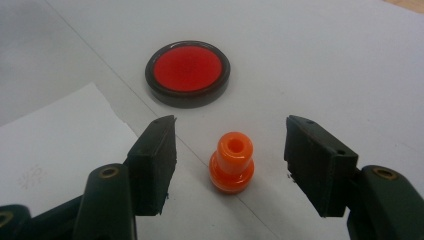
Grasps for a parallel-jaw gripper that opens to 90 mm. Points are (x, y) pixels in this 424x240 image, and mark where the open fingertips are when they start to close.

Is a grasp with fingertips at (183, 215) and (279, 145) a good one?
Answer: Yes

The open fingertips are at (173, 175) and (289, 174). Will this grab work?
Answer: Yes

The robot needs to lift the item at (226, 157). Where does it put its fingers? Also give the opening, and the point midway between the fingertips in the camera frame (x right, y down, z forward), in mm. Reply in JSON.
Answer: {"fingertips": [[191, 164], [271, 181]], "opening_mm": 48, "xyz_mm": [11, 31, 128]}

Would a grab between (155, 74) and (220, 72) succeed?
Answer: No

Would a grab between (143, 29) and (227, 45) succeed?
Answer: No

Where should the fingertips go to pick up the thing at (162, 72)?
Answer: [[134, 82], [240, 70]]

